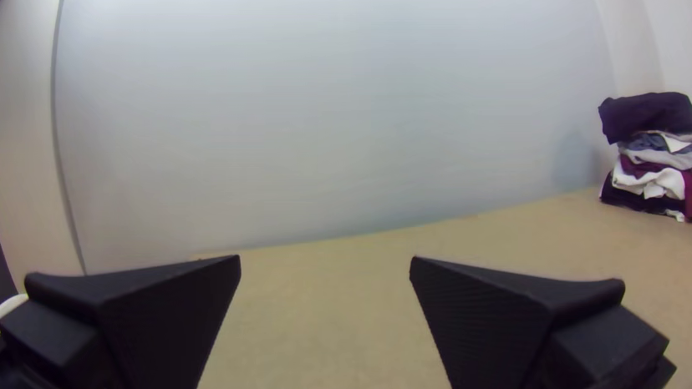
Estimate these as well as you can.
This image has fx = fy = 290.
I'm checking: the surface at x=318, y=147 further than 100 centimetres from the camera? no
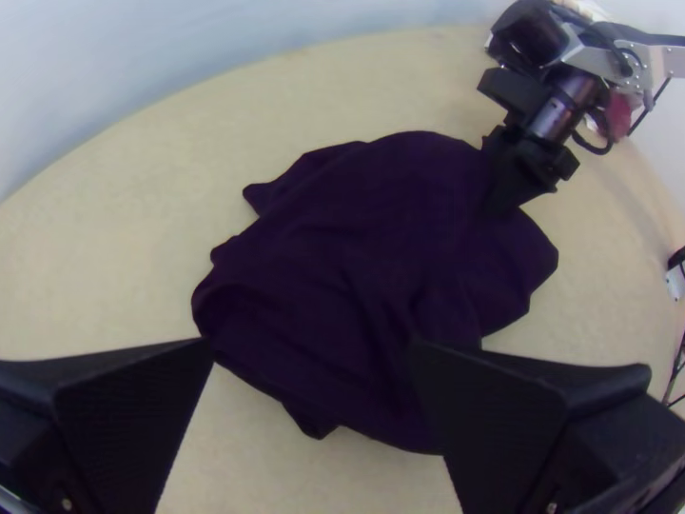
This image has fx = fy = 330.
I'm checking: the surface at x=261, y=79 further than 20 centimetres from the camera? yes
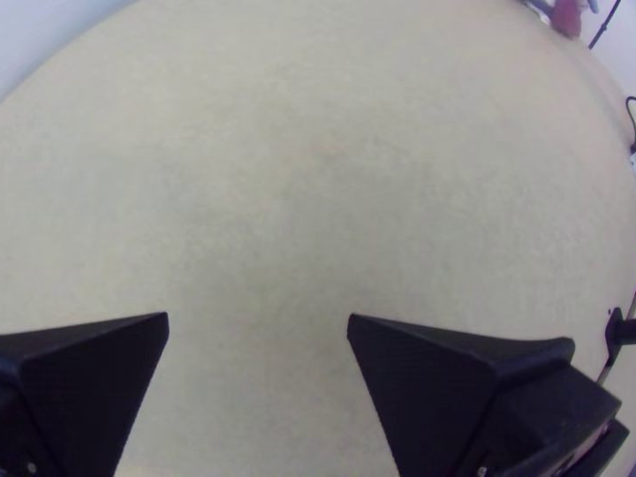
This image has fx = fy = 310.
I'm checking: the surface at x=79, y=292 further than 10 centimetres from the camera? yes
